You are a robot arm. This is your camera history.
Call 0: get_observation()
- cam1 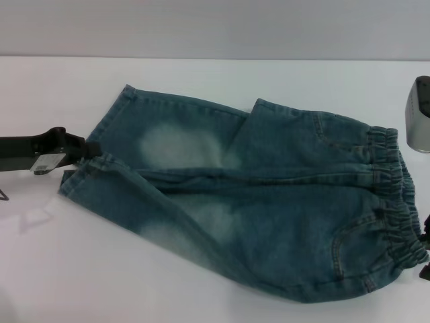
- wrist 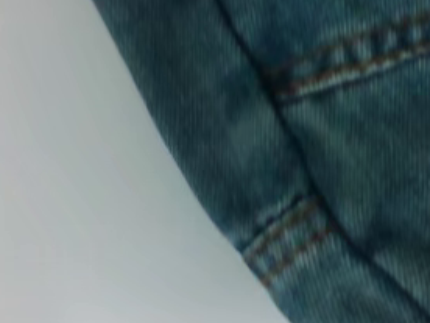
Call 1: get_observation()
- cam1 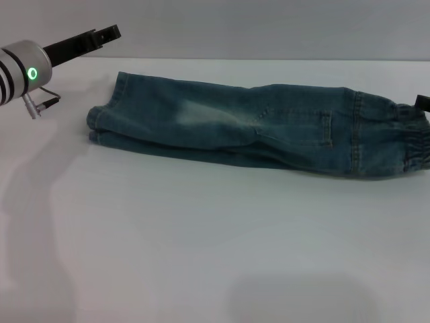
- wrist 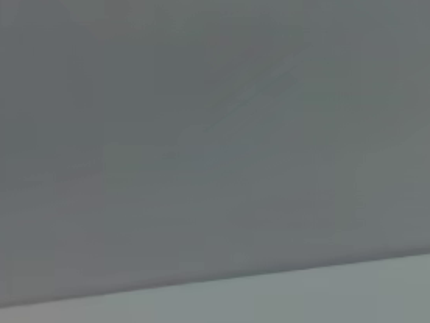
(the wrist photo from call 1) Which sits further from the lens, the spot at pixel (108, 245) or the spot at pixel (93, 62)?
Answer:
spot at pixel (108, 245)
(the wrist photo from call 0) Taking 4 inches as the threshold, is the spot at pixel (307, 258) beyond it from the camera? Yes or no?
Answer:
yes
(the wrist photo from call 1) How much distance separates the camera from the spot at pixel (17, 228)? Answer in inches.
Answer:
16.7
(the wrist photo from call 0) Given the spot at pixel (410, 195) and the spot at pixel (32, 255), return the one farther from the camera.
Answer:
spot at pixel (32, 255)
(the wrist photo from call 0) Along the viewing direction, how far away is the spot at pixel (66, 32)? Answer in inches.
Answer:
9.7
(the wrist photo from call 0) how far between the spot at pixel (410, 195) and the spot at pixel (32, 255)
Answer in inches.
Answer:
4.0
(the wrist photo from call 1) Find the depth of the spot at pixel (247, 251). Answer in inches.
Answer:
15.9
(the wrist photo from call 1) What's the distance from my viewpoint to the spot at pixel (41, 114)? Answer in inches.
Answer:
14.7
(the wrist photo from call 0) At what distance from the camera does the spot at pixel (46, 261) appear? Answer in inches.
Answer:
9.9
